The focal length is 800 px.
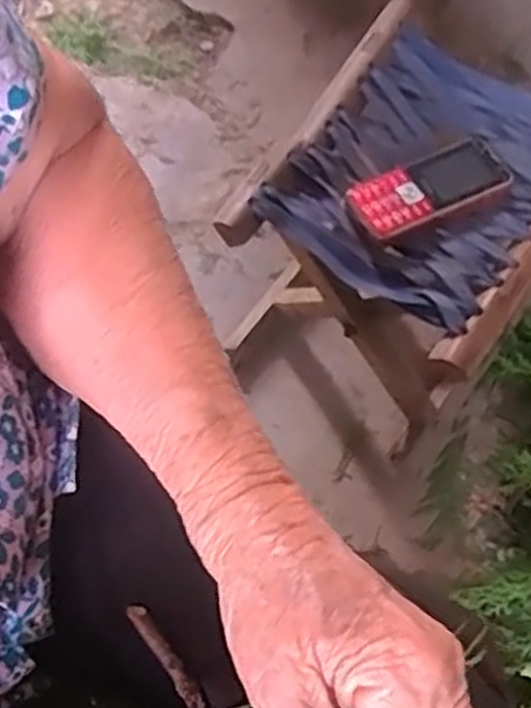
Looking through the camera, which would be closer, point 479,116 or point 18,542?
point 18,542

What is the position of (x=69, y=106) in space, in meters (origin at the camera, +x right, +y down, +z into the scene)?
(-0.074, -0.090, 0.315)

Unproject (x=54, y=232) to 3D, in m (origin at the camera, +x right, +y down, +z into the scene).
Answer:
(-0.081, -0.044, 0.312)

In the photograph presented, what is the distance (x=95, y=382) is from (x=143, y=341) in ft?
0.085

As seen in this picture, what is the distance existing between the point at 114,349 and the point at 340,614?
0.434 ft

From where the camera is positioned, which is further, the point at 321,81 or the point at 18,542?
the point at 321,81

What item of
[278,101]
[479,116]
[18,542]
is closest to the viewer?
[18,542]

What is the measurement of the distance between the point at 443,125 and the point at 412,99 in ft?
0.115

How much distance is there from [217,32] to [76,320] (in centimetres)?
83.0

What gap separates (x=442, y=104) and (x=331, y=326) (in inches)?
8.72

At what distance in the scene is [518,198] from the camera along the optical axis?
26.31 inches

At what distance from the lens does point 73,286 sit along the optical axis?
0.308m

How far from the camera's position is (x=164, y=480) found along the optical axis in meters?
0.290

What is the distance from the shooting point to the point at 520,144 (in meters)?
0.694

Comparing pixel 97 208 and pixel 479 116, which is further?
pixel 479 116

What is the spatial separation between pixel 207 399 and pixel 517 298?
0.400 m

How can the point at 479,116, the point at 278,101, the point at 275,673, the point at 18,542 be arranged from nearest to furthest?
the point at 275,673 → the point at 18,542 → the point at 479,116 → the point at 278,101

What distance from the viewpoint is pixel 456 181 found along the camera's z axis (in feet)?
2.172

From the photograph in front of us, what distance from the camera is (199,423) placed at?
0.283 m

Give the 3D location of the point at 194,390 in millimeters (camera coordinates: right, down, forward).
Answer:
(-26, 14, 289)

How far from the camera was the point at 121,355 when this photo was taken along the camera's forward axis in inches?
11.87

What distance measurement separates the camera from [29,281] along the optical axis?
0.317 meters

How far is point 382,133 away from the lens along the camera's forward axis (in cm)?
70.1
